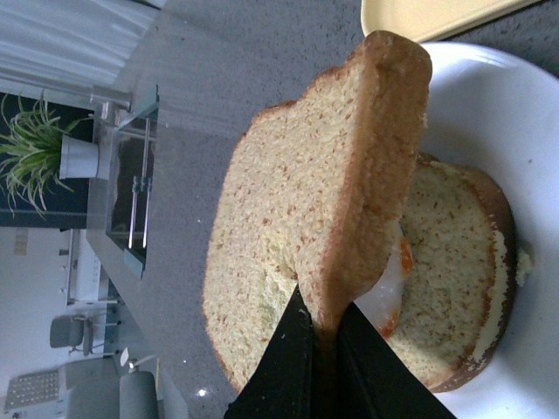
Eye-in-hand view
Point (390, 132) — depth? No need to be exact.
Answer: about 8 centimetres
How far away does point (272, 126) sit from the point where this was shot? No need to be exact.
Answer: about 15 centimetres
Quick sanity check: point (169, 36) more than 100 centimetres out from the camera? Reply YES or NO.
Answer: NO
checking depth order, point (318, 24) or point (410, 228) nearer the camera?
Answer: point (410, 228)
